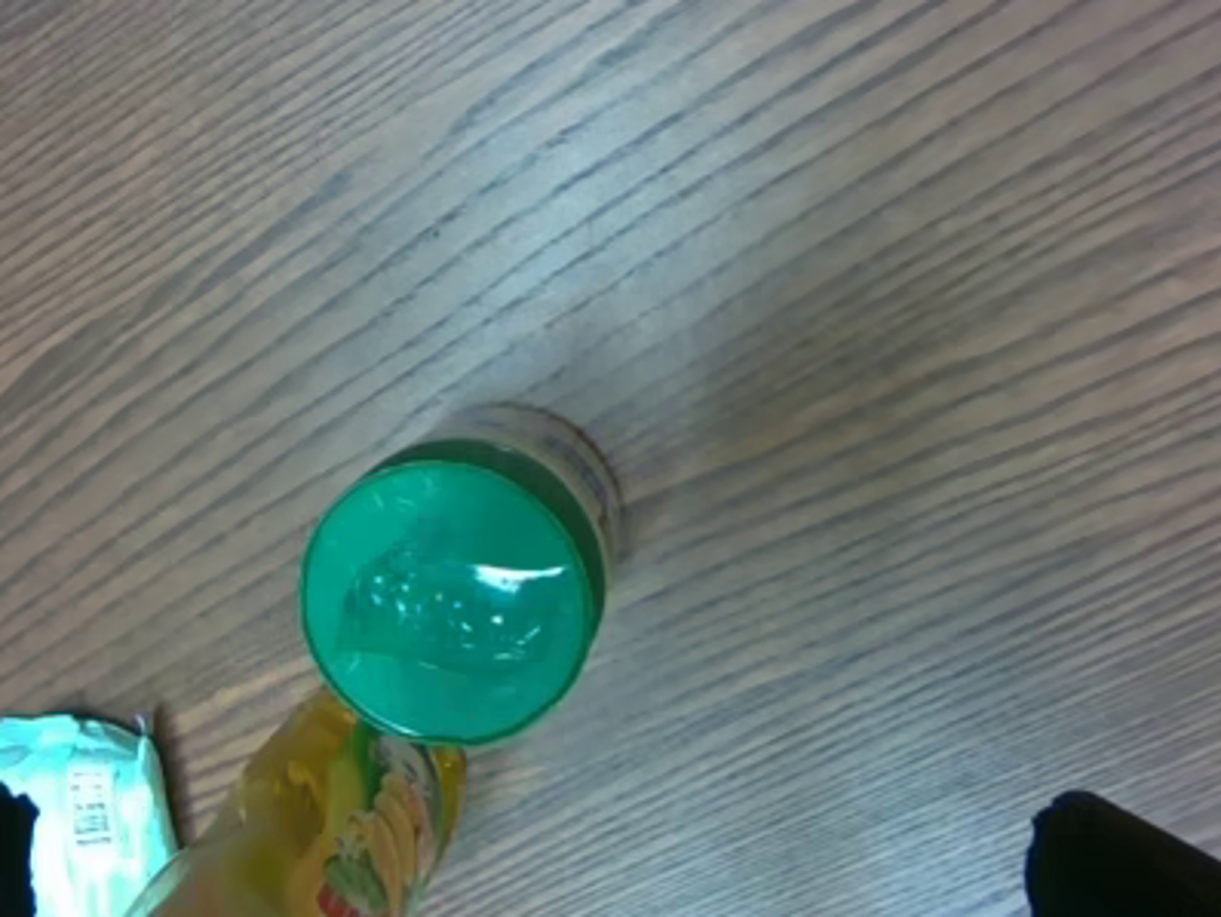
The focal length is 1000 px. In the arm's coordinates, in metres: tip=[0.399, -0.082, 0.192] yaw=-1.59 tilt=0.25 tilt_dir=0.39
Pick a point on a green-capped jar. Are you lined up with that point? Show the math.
Green-capped jar: pixel (449, 602)
Going straight down, the gripper lands at: (628, 458)
Offset right in the image ≈ -0.035 m
Offset up in the image ≈ -0.017 m
Image right, in the arm's axes = (cos(yaw), sin(yaw)) = (cos(-1.59), sin(-1.59)) = (-0.019, -1.000)
Image up, in the arm's axes = (-sin(yaw), cos(yaw)) = (1.000, -0.019)
Move = offset right · image right + offset up · image up = -0.035 · (-0.019, -1.000) + (-0.017) · (1.000, -0.019) = (-0.016, 0.035) m
Goal = tip + move = (0.399, -0.082) + (-0.016, 0.035) = (0.383, -0.047) m
Distance to move = √((-0.016)² + 0.035²) = 0.038 m
Lined up (within 0.02 m)? 0.038 ≥ 0.02, so no
